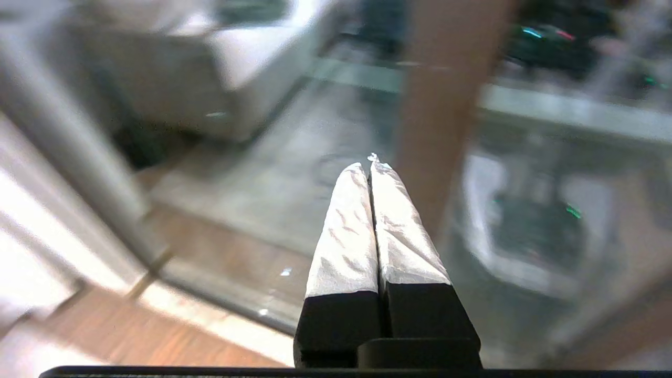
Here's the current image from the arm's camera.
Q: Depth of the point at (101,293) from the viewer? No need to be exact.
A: 113 cm
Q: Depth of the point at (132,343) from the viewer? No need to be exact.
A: 104 cm
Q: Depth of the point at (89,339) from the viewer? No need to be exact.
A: 105 cm
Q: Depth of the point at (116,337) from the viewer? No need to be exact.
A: 105 cm
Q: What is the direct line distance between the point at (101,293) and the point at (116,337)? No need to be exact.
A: 17 cm
